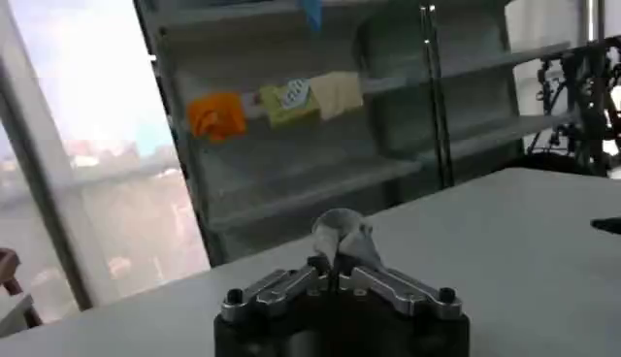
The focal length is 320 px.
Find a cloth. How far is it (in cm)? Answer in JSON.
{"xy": [216, 111], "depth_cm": 107.8}
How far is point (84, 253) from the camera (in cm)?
157.6
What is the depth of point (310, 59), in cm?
156.7
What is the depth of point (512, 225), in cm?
54.3
